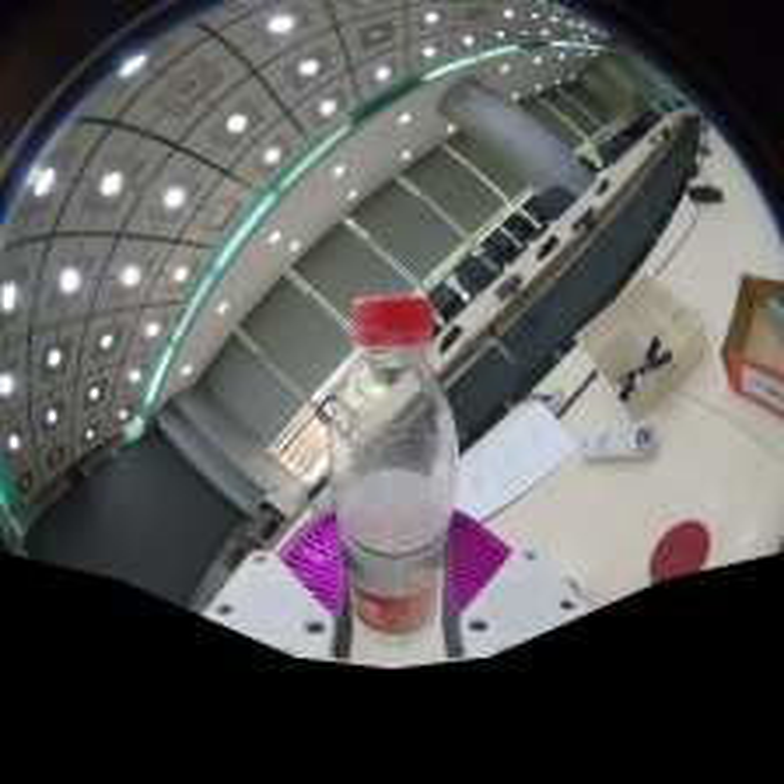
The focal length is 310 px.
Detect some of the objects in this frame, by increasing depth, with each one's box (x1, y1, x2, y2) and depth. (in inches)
1. white remote control: [581, 427, 654, 458], 13.4 in
2. white paper sheet: [458, 402, 578, 522], 22.0 in
3. black conference microphone: [497, 273, 522, 301], 66.9 in
4. black office chair: [525, 186, 578, 224], 94.0 in
5. black office chair: [455, 256, 504, 298], 181.5 in
6. black office chair: [483, 231, 522, 266], 186.7 in
7. black office chair: [504, 214, 542, 245], 186.8 in
8. black office chair: [427, 284, 466, 322], 190.4 in

